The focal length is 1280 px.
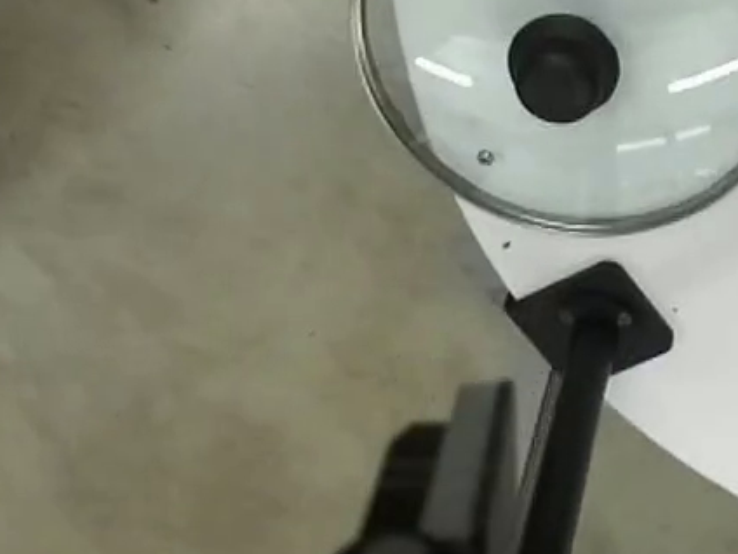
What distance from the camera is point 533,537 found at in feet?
2.27

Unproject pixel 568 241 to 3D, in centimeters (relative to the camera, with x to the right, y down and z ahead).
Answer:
(12.0, -2.2, 76.2)

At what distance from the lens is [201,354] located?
1.97 metres

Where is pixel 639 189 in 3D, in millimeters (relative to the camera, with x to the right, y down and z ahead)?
(155, -51, 722)

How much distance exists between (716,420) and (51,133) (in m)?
1.21

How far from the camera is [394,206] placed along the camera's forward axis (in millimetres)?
1720

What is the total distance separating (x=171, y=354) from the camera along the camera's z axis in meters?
1.99

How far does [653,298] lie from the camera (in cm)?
77.9

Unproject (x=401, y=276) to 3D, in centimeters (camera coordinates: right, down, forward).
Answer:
(4.7, -0.1, 178.2)

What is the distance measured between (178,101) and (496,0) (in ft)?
3.57

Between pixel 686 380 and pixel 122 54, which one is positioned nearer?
pixel 686 380

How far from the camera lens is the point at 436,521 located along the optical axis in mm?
123

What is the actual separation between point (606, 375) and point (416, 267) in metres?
1.00

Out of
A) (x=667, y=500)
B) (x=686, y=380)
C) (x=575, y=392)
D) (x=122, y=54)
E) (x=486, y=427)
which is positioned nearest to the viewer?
(x=486, y=427)

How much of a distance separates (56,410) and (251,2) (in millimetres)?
823

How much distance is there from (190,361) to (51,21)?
21.37 inches

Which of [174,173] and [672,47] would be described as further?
[174,173]

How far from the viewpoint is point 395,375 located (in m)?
1.89

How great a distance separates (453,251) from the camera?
173.4 centimetres

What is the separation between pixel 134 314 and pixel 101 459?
0.32 m

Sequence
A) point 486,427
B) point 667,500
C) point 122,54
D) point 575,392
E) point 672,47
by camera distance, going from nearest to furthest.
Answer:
point 486,427 < point 672,47 < point 575,392 < point 122,54 < point 667,500

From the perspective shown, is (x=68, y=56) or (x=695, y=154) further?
(x=68, y=56)

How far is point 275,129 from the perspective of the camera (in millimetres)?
1705
